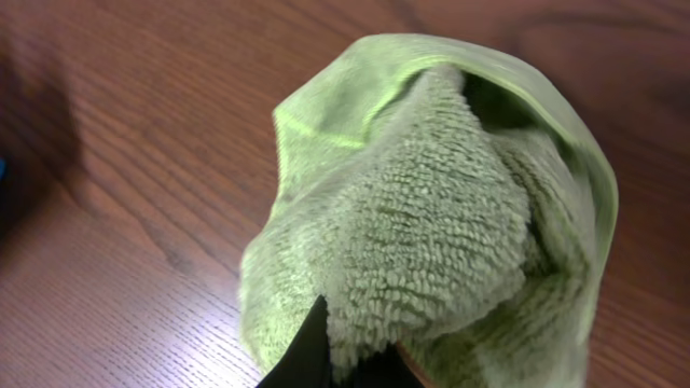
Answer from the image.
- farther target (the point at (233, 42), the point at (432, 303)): The point at (233, 42)
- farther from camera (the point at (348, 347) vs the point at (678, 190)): The point at (678, 190)
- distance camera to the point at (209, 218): 24.0 centimetres
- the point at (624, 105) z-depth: 21.8 centimetres
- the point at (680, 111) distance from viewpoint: 21.4 centimetres
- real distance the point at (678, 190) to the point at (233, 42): 30.8 centimetres
